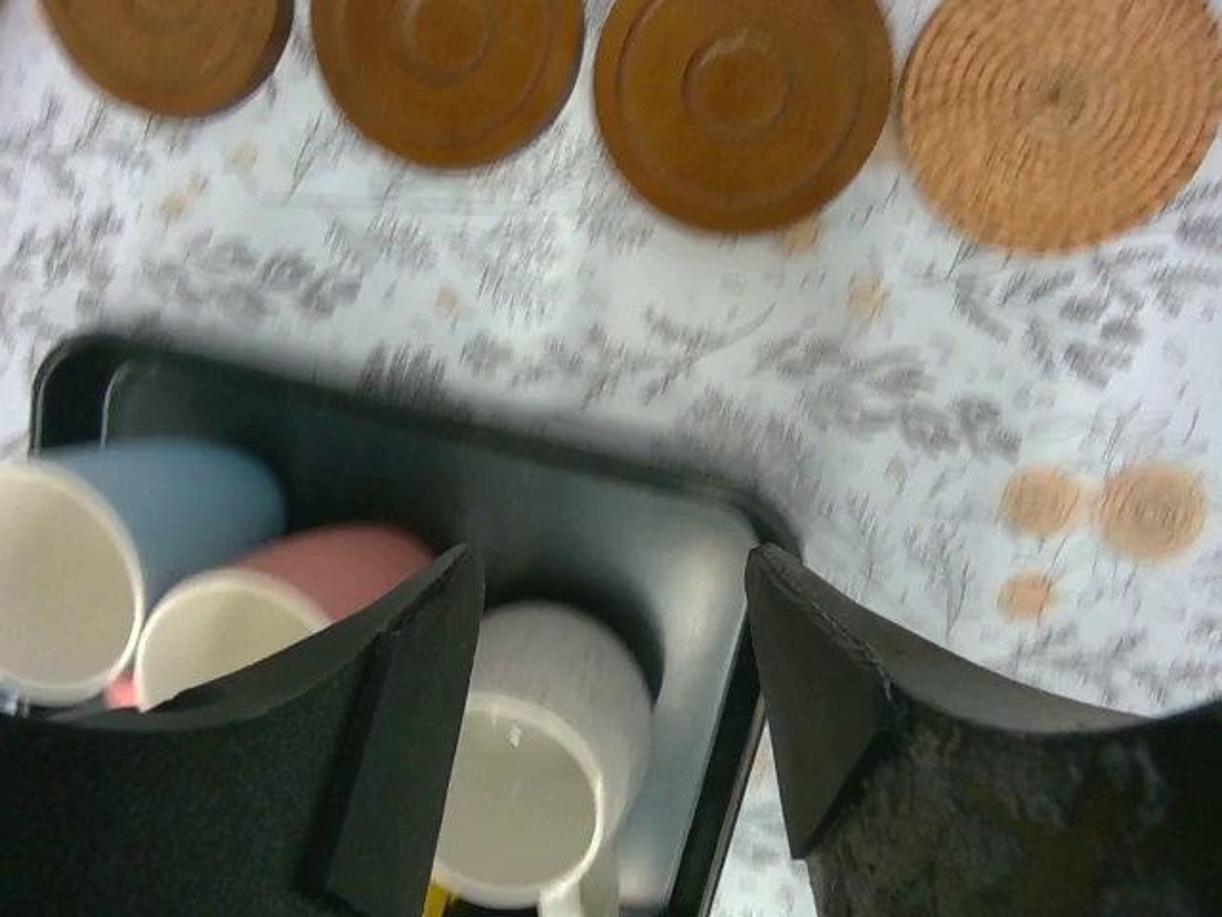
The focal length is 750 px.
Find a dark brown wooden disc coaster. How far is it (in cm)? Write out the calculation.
Location: (739, 106)
Edges: (598, 116), (884, 116)
Size in pixels = 884 − 598 = 286 px
Physical size ≈ 10.4 cm
Distance = focal length × physical size ÷ size in pixels = 750 × 10.4 ÷ 286 = 27.3 cm
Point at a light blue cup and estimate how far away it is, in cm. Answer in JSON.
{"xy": [104, 524], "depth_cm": 23.9}
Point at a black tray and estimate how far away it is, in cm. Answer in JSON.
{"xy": [642, 545], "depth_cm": 31.8}
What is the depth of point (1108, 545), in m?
0.29
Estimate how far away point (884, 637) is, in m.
0.09
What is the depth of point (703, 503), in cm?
31.1
